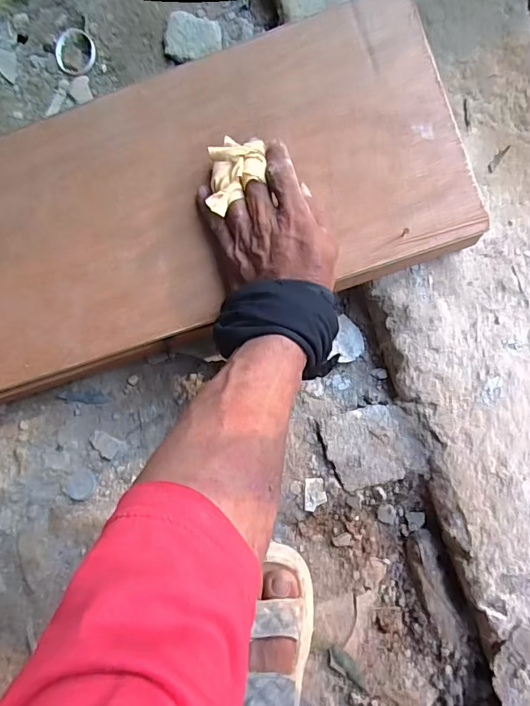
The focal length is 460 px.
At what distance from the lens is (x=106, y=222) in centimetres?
44.9

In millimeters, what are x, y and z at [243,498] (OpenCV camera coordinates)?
(-12, 78, 247)

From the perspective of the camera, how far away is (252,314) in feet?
1.190

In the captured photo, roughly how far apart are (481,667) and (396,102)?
0.543m

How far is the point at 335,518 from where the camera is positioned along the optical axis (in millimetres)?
477

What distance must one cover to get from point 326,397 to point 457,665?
0.287 meters

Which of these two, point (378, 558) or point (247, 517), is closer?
point (247, 517)

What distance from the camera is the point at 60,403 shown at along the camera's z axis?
52.4 cm

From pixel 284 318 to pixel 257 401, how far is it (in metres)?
0.084

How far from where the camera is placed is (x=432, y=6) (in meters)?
0.506

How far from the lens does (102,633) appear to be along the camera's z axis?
6.40 inches

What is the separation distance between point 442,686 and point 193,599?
0.396m

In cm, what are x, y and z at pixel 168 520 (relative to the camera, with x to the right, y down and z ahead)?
(-4.4, 7.7, 21.1)

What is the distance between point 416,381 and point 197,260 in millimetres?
242

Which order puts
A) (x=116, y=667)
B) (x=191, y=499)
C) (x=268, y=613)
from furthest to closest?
(x=268, y=613) > (x=191, y=499) > (x=116, y=667)

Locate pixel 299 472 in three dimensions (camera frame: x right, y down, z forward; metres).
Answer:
(0.037, 0.125, 0.481)

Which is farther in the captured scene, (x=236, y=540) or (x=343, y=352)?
(x=343, y=352)

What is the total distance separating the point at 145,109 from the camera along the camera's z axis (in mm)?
445

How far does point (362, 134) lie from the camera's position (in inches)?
16.69

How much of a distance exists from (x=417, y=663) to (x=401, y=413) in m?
0.248

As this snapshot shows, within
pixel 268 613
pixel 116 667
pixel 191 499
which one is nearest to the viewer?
pixel 116 667

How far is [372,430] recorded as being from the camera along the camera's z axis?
0.467 meters
